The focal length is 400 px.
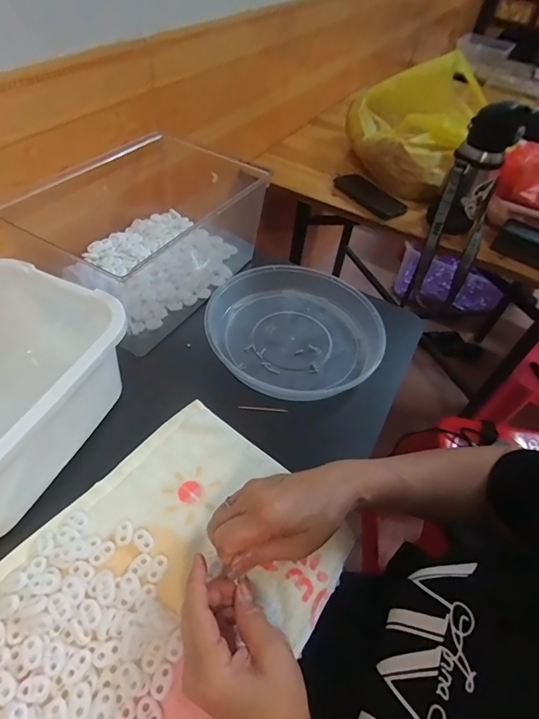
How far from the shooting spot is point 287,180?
36.55 inches

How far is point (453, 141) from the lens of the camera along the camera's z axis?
0.886 metres

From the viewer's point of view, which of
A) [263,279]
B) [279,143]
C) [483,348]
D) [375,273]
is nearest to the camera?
[263,279]

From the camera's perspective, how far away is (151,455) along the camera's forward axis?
43.3 cm

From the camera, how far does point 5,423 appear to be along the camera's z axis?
0.490 metres

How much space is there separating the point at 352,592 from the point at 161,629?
702 millimetres

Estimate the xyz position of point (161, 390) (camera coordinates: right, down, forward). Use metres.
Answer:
(-0.138, 0.040, 0.519)

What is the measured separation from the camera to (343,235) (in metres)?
1.726

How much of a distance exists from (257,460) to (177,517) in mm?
99

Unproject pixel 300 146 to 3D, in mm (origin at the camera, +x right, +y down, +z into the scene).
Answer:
(83, -576, 1093)

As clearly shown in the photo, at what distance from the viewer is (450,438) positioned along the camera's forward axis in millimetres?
825

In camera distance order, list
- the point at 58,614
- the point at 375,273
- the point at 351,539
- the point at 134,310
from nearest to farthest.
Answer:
the point at 58,614
the point at 351,539
the point at 134,310
the point at 375,273

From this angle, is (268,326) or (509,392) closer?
(268,326)

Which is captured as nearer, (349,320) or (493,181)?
(349,320)

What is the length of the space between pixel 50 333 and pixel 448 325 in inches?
63.82

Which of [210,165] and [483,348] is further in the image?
[483,348]

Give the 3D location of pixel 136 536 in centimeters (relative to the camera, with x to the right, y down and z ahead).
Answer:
(-12.2, 16.3, 37.3)

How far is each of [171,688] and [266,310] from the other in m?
0.447

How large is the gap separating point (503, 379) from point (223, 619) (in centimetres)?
126.3

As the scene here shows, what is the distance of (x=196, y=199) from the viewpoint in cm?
75.1

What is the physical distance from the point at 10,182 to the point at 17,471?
1.120 ft

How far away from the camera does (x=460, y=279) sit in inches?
35.07

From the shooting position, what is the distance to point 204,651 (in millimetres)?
270
